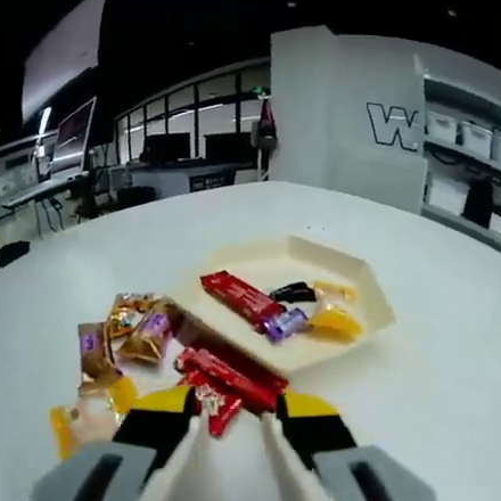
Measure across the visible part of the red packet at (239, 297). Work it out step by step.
True size ≈ 3.0 cm
Edge pixels: (231, 308), (250, 284)
Size in the image = √((250 − 231)² + (308 − 284)²) = 31 px
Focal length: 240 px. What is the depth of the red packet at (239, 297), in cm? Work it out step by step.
Distance from the camera = focal length × true size ÷ size in the image = 240 × 3.0 ÷ 31 = 23.2 cm
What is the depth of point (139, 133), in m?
4.421
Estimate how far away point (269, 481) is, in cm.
9.9
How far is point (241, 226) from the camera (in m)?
0.464
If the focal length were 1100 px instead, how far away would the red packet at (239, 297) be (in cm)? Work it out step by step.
Distance from the camera = focal length × true size ÷ size in the image = 1100 × 3.0 ÷ 31 = 106.5 cm
